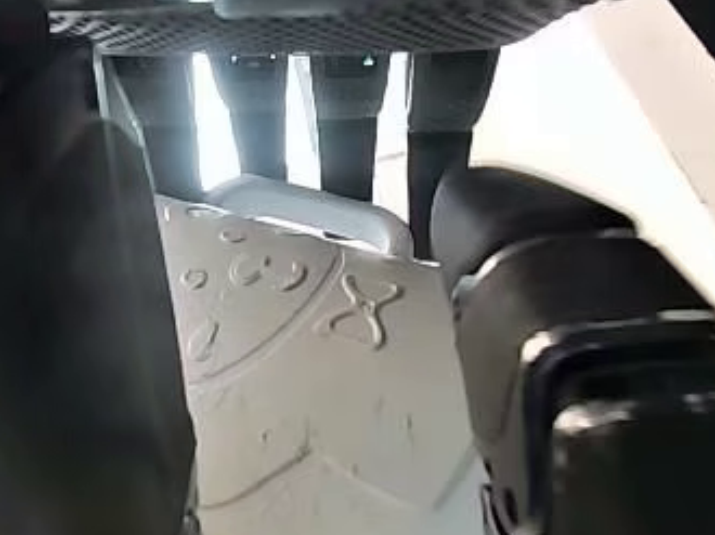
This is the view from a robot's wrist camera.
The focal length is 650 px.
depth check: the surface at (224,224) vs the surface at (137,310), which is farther The surface at (224,224)
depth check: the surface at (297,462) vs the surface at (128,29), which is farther The surface at (297,462)
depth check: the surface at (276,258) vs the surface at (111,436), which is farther The surface at (276,258)
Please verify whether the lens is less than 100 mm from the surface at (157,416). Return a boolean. True
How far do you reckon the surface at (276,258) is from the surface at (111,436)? 56 mm
